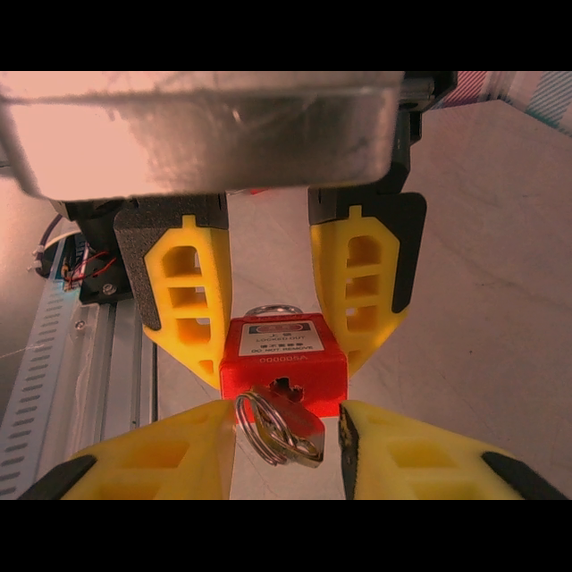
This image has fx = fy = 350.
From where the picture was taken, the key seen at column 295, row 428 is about 10 cm away.
